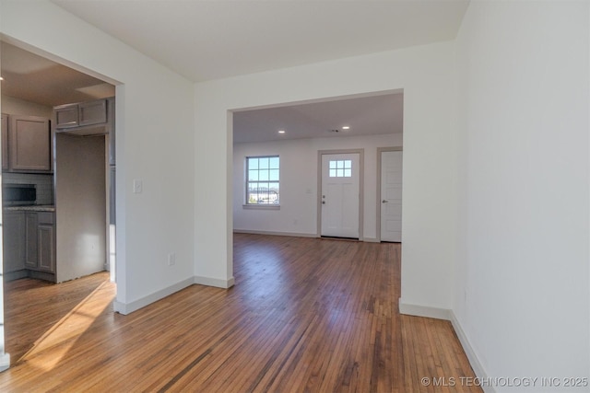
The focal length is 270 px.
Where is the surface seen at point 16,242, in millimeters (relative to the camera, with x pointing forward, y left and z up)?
(3418, 3506, -579)

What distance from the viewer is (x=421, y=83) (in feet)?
7.98

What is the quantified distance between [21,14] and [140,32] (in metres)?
0.72

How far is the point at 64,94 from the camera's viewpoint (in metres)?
3.57

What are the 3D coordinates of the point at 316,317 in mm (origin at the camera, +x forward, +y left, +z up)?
(2459, -196, -1092)

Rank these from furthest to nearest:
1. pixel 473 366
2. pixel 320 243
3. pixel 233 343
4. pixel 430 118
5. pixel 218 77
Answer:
pixel 320 243 > pixel 218 77 > pixel 430 118 > pixel 233 343 > pixel 473 366

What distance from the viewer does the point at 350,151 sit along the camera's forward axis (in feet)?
20.7

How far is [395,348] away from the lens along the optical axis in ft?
6.43

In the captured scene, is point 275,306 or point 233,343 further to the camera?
point 275,306

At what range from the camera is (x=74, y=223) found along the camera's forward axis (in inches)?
134

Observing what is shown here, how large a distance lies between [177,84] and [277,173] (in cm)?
414

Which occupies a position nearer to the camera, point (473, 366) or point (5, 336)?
point (473, 366)

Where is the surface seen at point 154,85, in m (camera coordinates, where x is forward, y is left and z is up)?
(2.77, 1.43, 1.14)

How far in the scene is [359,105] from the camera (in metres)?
3.94

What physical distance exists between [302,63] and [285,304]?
8.08 ft

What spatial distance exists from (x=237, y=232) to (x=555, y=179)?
22.9ft

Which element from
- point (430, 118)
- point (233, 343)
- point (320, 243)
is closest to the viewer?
point (233, 343)

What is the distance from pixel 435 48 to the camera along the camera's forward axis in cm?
239

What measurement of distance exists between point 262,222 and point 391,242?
3.22m

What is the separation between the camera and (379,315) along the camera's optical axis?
2.49 m

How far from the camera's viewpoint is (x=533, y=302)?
1048 millimetres

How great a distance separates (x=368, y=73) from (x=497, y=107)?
1.42 meters
